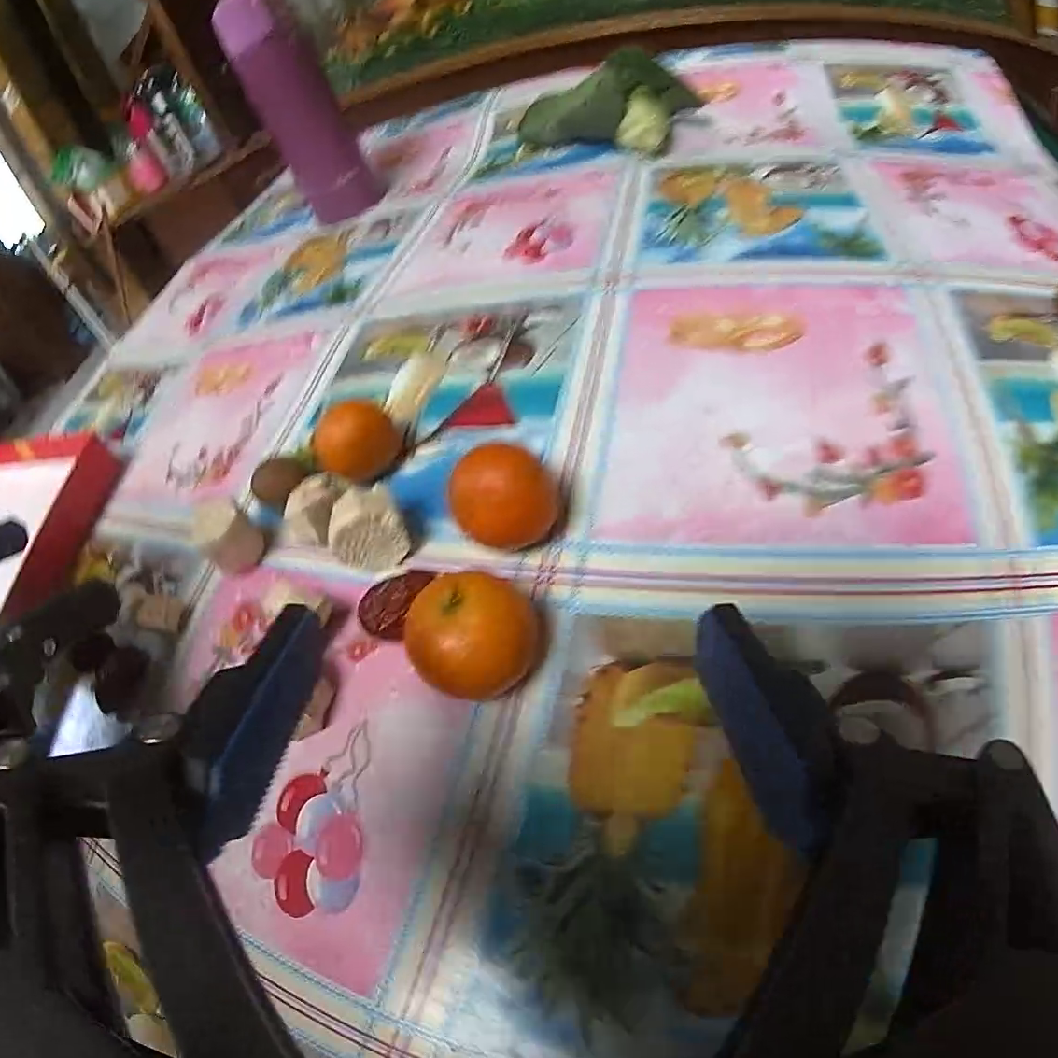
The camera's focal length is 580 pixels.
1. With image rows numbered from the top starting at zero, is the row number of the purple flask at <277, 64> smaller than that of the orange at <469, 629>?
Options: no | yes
yes
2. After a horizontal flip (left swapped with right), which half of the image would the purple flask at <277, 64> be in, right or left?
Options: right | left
right
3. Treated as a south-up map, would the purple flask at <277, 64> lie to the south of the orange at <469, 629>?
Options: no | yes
yes
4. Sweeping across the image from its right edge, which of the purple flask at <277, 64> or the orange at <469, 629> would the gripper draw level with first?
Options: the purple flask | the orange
the orange
